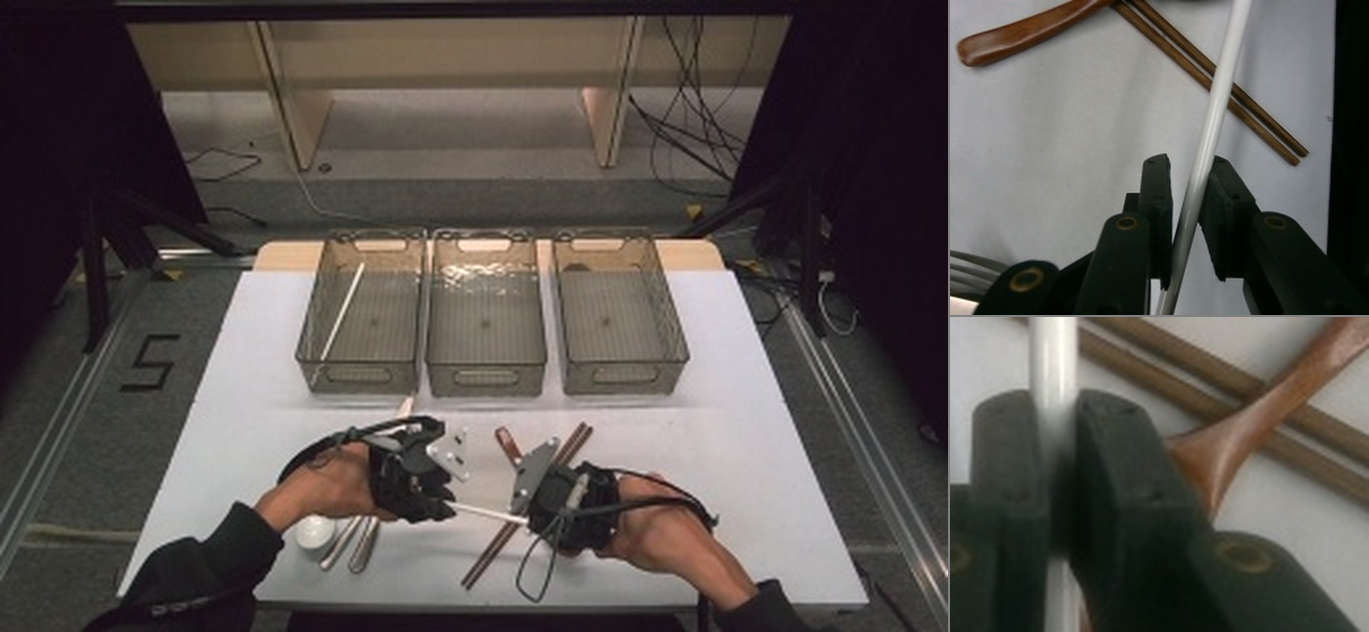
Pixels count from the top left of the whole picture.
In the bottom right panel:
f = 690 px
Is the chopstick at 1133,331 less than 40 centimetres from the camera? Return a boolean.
true
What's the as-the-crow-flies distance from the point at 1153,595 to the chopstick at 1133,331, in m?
~0.100 metres
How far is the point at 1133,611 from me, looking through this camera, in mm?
~73 millimetres
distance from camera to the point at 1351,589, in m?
~0.190 metres
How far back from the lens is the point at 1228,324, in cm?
~17.4 centimetres
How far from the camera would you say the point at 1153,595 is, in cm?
~7.3 centimetres
